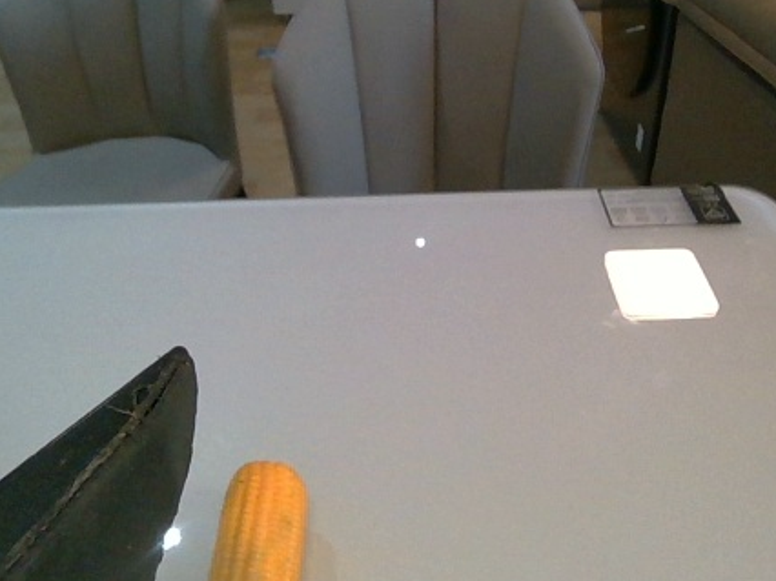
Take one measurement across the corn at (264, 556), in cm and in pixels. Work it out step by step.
True size ≈ 4.7 cm
Edges: (215, 549), (301, 562)
Size in pixels = √((301 − 215)² + (562 − 549)²) = 87 px
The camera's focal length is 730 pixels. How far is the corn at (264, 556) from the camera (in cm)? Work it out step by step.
Depth = focal length × true size ÷ size in pixels = 730 × 4.7 ÷ 87 = 39.4 cm
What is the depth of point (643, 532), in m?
0.47
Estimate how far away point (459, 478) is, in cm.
50.4
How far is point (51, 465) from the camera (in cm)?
7.5
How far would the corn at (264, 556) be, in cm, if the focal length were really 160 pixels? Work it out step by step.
Depth = focal length × true size ÷ size in pixels = 160 × 4.7 ÷ 87 = 8.6 cm
